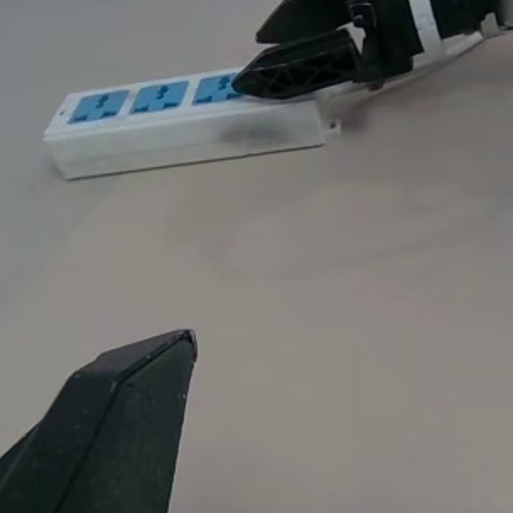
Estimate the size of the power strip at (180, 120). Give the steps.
True span ≈ 17.3 cm
Endpoints: (44, 138), (318, 102)
Span in pixels = √((318 - 44)² + (138 - 102)²) = 276 px
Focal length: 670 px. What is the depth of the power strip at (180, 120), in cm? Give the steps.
Distance from the camera = focal length · true span / span in pixels = 670 · 17.3 / 276 = 42.0 cm
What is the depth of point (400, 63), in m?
0.367
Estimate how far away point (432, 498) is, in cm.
23.4
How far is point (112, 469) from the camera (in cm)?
7.0
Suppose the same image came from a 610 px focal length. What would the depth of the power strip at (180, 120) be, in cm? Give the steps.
Distance from the camera = focal length · true span / span in pixels = 610 · 17.3 / 276 = 38.2 cm
